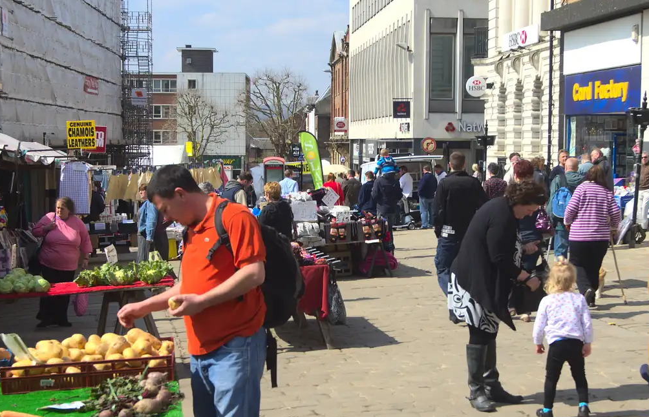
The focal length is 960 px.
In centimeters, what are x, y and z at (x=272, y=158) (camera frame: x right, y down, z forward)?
(-213, -205, 3963)

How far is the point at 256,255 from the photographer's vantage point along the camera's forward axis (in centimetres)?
456

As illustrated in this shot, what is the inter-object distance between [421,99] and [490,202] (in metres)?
47.5

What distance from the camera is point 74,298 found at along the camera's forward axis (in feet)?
43.8

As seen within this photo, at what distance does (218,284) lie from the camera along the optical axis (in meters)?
4.64

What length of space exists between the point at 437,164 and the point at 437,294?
16.2m

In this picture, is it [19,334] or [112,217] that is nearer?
[19,334]

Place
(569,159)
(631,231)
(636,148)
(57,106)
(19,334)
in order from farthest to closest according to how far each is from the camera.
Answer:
(57,106), (636,148), (631,231), (569,159), (19,334)

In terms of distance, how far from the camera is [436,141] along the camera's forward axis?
53.7m

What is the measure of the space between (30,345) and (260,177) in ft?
63.7

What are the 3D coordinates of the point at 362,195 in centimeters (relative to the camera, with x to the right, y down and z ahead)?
(96, -33, 2433)

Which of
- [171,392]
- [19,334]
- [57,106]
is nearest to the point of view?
[171,392]

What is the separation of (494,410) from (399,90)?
169 feet

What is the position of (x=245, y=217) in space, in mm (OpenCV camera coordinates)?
(-376, 46, 4624)

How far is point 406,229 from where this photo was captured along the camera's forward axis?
2883 centimetres

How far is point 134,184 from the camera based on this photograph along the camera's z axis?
2813 centimetres

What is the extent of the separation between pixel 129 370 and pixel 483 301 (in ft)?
10.8

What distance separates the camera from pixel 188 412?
777 centimetres

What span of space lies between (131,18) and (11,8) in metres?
29.9

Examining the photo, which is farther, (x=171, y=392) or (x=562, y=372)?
(x=562, y=372)

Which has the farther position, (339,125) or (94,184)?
(339,125)

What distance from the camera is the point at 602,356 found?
30.5 ft

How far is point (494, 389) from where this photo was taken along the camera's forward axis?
7604 millimetres
